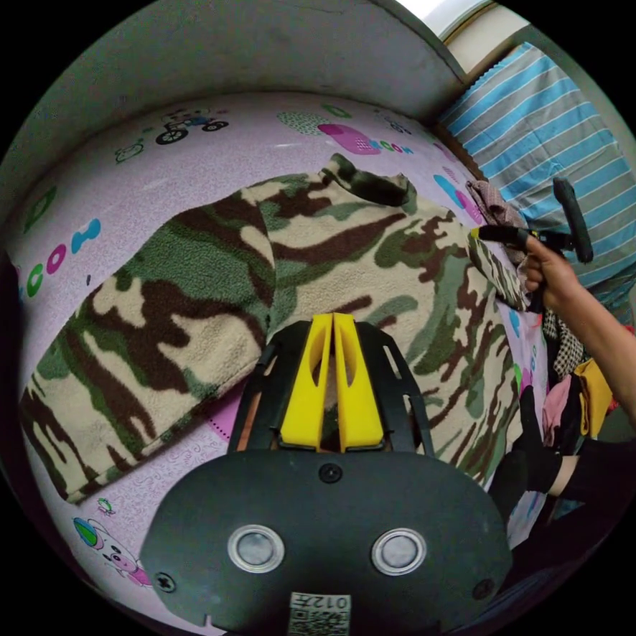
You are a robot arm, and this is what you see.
1. Estimate the distance from the camera to the point at (205, 259).
The distance between the lens and the point at (205, 259) is 144 millimeters.
2. Estimate the distance from the camera to the point at (410, 202).
The distance between the lens and the point at (410, 202) is 276 millimeters.
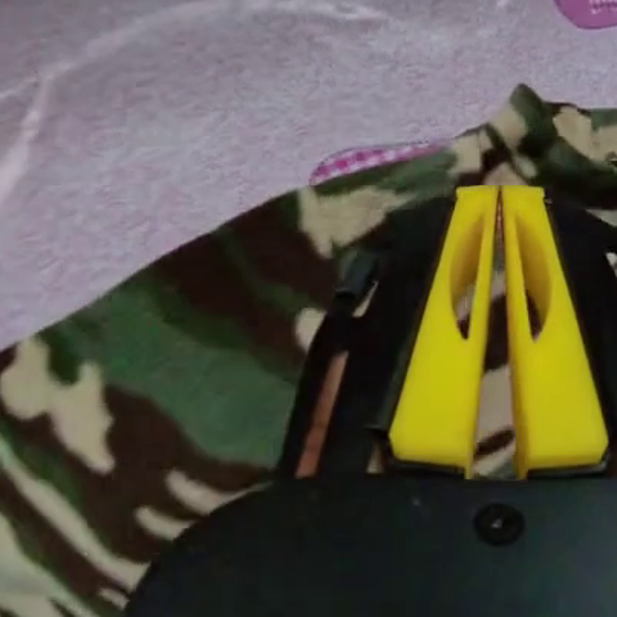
3. Estimate the distance from the camera to the point at (257, 31).
The distance between the lens and the point at (257, 31) is 201 millimeters.
4. Estimate the distance from the camera to the point at (530, 132).
The distance between the lens and the point at (530, 132) is 200 millimeters.
